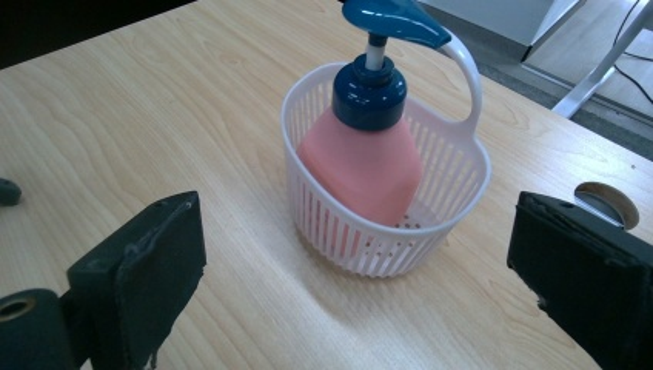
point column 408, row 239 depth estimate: 169 millimetres.
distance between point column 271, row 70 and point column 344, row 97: 252 millimetres.
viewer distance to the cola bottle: Cola bottle not visible.
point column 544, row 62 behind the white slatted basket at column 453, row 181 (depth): 1222 millimetres.
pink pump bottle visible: Yes.
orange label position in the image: Not in view.
